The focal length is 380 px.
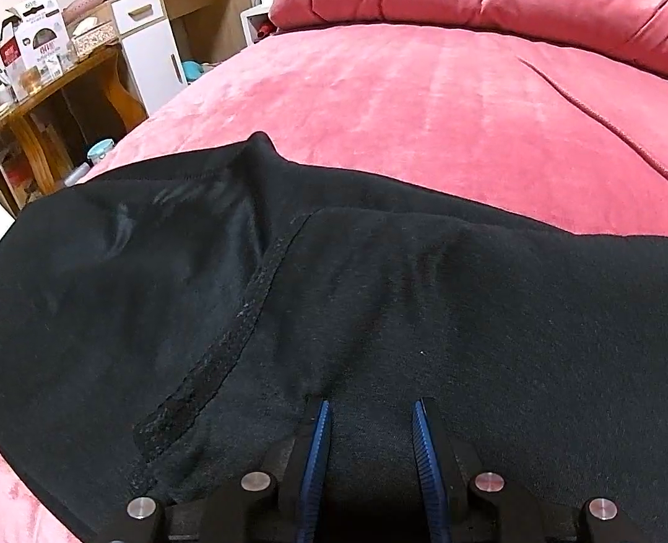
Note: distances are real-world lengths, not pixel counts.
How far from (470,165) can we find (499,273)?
122 millimetres

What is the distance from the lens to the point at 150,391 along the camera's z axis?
14.5 cm

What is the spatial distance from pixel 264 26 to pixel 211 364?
1951 mm

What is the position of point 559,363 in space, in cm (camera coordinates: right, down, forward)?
(7.7, 3.1, 11.0)

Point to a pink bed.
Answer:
[465,106]

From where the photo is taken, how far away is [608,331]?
0.112m

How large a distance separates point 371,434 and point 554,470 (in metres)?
0.061

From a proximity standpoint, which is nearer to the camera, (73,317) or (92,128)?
(73,317)

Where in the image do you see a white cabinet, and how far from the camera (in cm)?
(156,32), 124.8 cm

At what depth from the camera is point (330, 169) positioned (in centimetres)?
20.1

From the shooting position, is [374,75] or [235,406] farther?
[374,75]

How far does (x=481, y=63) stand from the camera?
0.386 meters

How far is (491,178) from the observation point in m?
0.218

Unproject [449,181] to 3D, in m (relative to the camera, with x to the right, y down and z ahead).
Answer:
(0.070, -0.056, 0.221)

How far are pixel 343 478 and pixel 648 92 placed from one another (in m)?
0.573

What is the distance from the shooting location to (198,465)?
0.116m

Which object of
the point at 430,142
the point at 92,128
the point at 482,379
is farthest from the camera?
the point at 92,128

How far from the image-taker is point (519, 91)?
31.6 cm

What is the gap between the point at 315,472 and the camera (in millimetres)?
85
